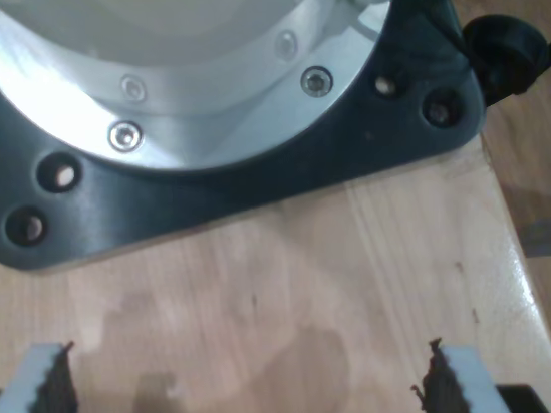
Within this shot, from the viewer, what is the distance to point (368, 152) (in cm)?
17.4

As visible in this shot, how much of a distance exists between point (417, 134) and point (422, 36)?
29 mm

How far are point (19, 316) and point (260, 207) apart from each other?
0.245 feet

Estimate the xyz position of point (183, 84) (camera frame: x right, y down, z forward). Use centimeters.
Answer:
(-2.2, -2.9, 14.4)

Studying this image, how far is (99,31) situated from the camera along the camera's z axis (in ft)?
0.39

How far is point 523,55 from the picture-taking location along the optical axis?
0.17 meters

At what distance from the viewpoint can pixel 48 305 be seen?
0.17 metres

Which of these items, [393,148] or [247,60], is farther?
[393,148]

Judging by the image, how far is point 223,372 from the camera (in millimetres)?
173

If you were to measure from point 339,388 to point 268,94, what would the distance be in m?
0.08

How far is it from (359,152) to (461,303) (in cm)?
5.1

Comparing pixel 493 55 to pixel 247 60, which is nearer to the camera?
pixel 247 60

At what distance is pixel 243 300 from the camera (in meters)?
0.17

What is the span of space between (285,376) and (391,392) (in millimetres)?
30

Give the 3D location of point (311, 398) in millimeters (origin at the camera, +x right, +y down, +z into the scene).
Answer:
(10, 54, 173)

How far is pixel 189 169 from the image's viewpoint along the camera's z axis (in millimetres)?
164

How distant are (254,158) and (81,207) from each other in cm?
5.1

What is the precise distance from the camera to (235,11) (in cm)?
11.9

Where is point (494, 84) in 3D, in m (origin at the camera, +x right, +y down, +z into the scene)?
(0.063, -0.035, 0.178)

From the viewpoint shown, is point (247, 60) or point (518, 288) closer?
point (247, 60)

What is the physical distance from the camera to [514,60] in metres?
0.17
